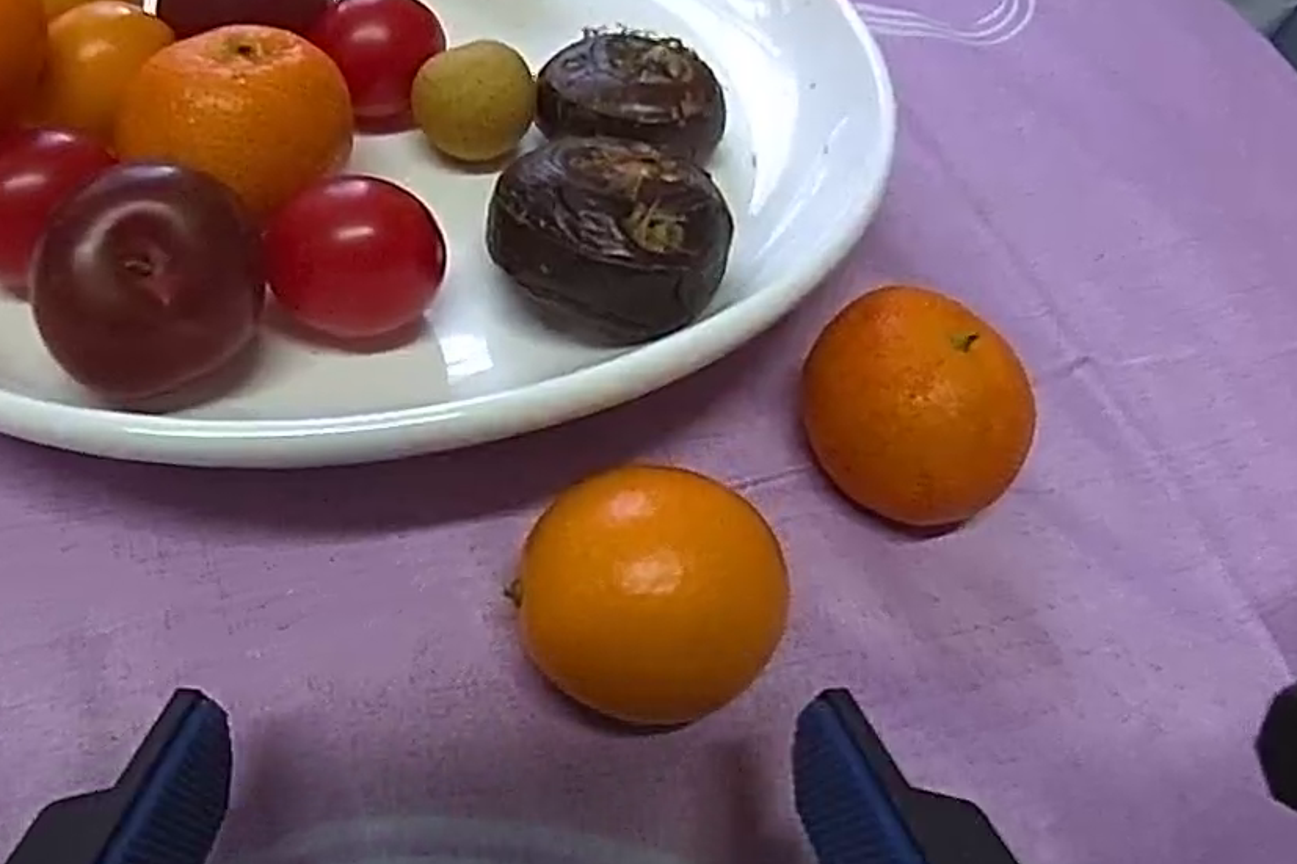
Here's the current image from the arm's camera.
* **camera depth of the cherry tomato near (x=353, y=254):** 154 millimetres
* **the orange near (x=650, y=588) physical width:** 38 millimetres
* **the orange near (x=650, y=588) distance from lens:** 125 millimetres
